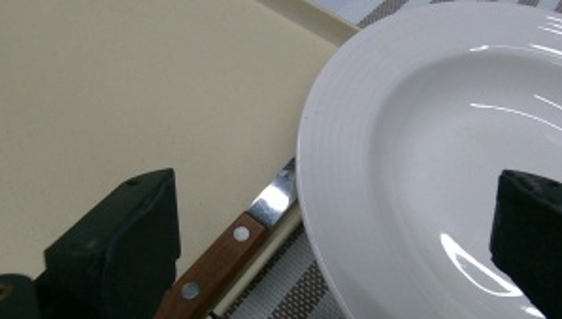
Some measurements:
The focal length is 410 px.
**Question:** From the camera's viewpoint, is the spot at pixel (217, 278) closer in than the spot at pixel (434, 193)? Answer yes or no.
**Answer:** yes

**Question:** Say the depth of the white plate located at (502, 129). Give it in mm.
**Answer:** Roughly 197 mm from the viewpoint.

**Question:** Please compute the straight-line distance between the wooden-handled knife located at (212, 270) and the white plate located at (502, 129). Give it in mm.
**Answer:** Close to 153 mm.

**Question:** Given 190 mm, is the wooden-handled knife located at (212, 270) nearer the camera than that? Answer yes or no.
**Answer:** yes

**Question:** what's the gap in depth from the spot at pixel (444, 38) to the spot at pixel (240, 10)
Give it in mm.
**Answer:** Just about 44 mm.

